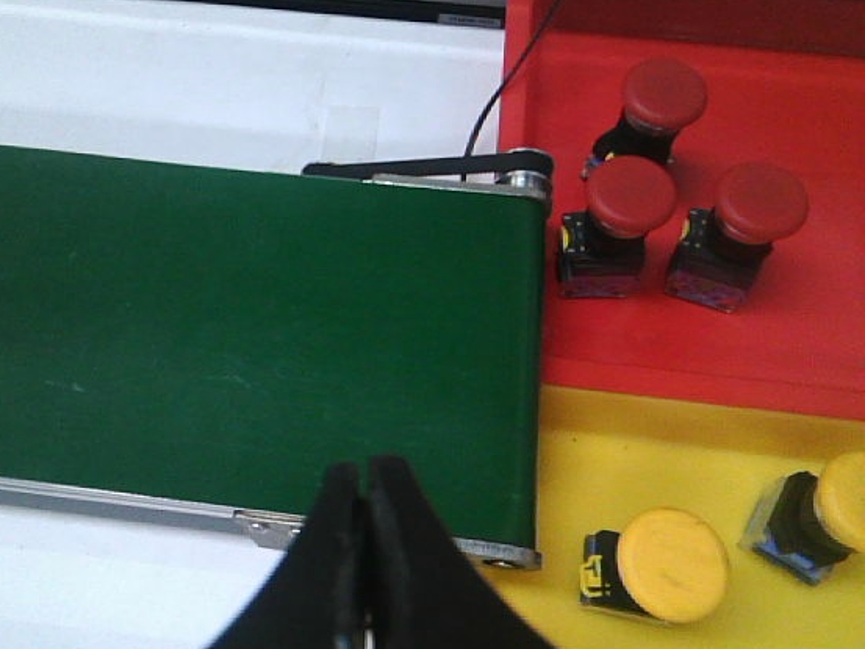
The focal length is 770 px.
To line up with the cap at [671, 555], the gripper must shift right.
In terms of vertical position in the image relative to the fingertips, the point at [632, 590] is further down.
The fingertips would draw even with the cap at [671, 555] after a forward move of 12.4 centimeters.
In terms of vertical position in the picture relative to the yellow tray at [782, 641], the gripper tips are further up.
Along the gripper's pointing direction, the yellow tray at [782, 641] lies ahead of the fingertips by 15.8 centimeters.
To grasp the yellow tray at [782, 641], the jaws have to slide right.
